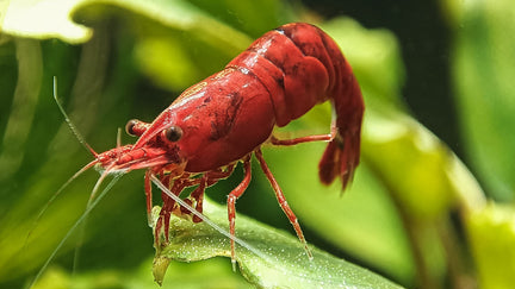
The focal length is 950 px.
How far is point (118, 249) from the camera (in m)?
0.080
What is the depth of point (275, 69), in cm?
6.5
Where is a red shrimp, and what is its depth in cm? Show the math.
Position in the image: (247, 123)
Opposite edges: (104, 173), (352, 73)
Size in the image = sqrt((352 - 104)^2 + (173 - 73)^2) = 267 px
Real size: about 1.8 cm
Distance from the camera = focal length * real size / size in the image = 950 * 1.8 / 267 = 6.4 cm
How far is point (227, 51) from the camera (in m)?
0.073
